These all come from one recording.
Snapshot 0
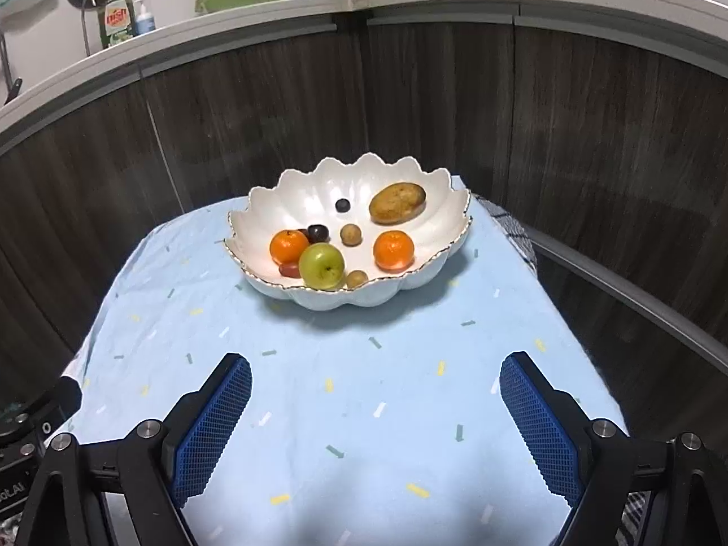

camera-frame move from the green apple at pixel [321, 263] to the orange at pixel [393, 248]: 7.4 centimetres right, 1.6 centimetres up and 2.1 centimetres forward
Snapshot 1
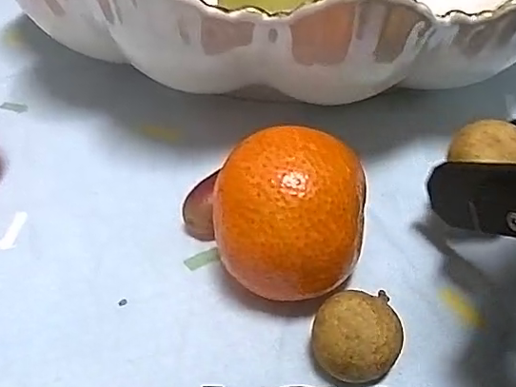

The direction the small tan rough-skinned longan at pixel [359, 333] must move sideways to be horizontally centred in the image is left.
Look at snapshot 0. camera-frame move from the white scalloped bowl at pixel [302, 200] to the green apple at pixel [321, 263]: 5.0 centimetres right, 8.9 centimetres down and 14.0 centimetres back
